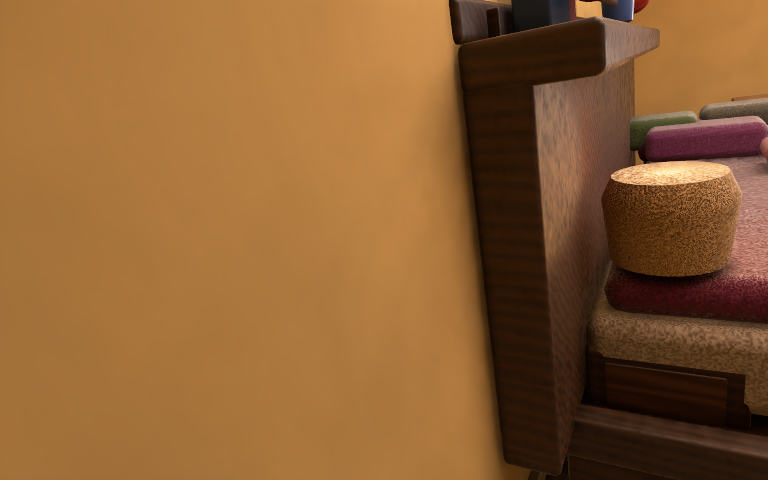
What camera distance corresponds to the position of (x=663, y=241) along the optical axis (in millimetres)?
1332

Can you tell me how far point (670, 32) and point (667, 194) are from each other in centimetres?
327.8

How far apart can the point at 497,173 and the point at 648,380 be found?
2.780ft

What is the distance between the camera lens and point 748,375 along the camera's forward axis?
4.307ft

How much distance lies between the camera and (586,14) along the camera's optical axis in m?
2.486

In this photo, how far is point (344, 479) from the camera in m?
0.732

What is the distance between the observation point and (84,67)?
0.406 metres

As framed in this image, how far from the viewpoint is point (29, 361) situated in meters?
0.375

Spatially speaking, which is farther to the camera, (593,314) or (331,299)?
(593,314)

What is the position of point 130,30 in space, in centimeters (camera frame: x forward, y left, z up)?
(44.0, 22.8, 18.9)

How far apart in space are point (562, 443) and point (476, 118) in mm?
896

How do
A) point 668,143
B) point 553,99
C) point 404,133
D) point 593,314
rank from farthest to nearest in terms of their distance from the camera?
point 668,143
point 593,314
point 553,99
point 404,133

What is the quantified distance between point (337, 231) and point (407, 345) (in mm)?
299

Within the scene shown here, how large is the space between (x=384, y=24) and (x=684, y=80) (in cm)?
397.9

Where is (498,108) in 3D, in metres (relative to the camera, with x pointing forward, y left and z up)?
(1.054, -0.247, 0.284)

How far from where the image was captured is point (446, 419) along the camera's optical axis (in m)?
1.051

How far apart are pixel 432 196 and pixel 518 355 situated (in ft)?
1.712

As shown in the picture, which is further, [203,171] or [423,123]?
[423,123]

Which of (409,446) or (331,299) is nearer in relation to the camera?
(331,299)

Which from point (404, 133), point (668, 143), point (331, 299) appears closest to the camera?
point (331, 299)

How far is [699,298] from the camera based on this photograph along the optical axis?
1.360 m

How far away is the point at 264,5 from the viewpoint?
1.901 ft

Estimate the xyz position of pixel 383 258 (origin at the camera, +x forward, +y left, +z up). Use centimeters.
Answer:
(81.9, 0.1, -3.1)
